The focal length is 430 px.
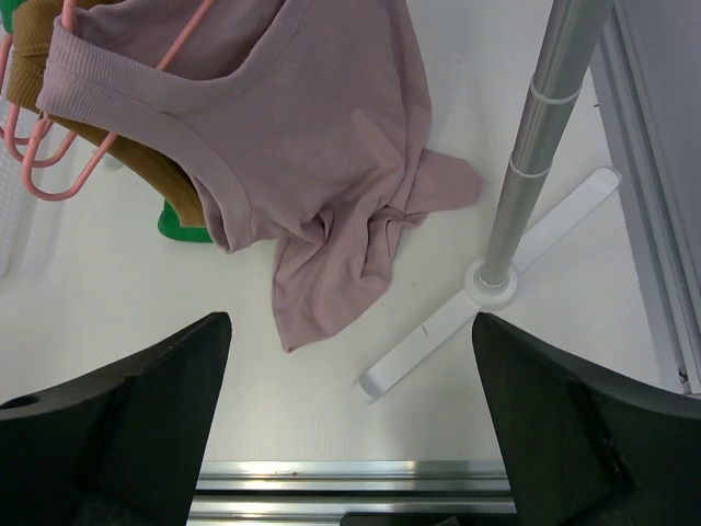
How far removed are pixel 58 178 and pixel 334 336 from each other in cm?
47.9

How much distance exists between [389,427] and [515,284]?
201 millimetres

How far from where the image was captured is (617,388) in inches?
3.28

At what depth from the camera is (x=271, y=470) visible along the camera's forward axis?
461 mm

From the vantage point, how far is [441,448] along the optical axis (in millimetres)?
441

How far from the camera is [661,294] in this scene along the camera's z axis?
459 mm

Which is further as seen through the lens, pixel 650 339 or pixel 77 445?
pixel 650 339

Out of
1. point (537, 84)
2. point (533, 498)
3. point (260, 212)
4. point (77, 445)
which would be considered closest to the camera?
point (77, 445)

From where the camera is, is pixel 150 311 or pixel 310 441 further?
pixel 150 311

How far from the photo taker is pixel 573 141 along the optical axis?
51.3 cm

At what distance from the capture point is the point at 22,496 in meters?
0.061

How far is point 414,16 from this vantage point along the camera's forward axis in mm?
603

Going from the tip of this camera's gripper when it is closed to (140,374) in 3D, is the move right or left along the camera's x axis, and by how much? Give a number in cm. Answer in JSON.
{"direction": "left", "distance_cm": 4.5}

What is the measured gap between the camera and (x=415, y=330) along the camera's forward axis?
46.3cm

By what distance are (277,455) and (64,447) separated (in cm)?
43.7

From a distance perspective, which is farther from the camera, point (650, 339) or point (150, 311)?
point (150, 311)

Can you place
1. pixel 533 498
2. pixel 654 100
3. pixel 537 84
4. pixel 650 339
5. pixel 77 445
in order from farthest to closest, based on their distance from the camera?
1. pixel 654 100
2. pixel 650 339
3. pixel 537 84
4. pixel 533 498
5. pixel 77 445

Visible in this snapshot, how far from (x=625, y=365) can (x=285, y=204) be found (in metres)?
0.380

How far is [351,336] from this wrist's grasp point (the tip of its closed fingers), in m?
0.344

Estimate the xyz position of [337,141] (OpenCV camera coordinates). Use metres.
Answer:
(-0.018, -0.131, 0.446)

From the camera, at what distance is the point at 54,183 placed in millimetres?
619

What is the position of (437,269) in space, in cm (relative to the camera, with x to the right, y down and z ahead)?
(9.5, 0.1, 49.5)

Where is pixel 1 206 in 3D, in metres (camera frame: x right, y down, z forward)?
(-0.479, -0.083, 0.574)

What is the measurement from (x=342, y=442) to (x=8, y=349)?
0.455 m

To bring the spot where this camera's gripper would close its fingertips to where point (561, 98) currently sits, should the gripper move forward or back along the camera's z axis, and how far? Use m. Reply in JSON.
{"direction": "forward", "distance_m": 0.035}

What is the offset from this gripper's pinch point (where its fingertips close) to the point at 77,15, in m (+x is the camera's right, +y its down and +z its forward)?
(-0.134, -0.143, 0.058)

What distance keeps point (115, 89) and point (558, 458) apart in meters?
0.255
